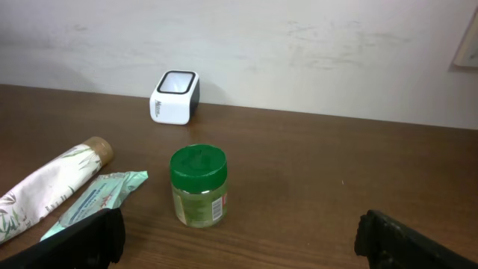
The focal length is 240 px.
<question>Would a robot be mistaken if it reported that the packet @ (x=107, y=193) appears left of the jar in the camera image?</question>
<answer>no</answer>
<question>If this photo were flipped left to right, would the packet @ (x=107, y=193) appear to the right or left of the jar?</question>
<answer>right</answer>
